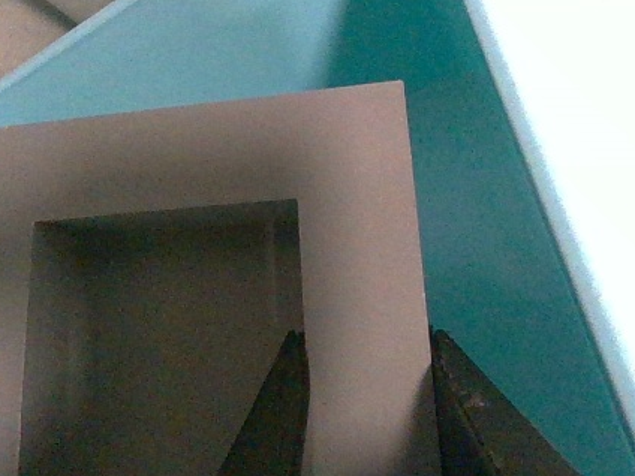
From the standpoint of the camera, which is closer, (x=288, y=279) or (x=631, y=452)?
(x=631, y=452)

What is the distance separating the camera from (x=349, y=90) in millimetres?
98

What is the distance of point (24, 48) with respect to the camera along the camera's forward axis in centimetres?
23.0

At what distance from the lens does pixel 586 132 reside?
8.41 inches

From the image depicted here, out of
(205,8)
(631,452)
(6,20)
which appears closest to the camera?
(631,452)

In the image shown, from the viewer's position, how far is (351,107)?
3.83 inches

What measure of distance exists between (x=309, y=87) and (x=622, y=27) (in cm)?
11.7

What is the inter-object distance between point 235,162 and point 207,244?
0.81 inches

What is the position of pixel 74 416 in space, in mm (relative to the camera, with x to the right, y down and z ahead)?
(-44, 32, 106)

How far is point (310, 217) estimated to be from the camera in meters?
0.094

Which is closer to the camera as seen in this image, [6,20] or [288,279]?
[288,279]

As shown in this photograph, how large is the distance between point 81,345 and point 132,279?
1.5 cm

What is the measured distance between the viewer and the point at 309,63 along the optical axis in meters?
0.220

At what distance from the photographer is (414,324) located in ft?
0.294

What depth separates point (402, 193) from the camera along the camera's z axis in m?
0.093

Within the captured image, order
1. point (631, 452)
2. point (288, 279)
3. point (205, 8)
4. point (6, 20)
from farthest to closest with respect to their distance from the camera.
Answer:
point (6, 20)
point (205, 8)
point (288, 279)
point (631, 452)

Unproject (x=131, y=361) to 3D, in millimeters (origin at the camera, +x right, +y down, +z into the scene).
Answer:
(-34, 23, 109)

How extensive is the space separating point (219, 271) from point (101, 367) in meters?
0.028

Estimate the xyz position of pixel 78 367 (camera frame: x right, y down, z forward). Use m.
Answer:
(-0.044, 0.024, 0.108)

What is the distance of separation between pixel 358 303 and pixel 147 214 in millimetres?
38

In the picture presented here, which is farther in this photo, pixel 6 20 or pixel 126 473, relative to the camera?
pixel 6 20

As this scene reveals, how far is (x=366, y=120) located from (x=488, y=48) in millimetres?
40

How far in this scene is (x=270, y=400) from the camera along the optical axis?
3.23 inches
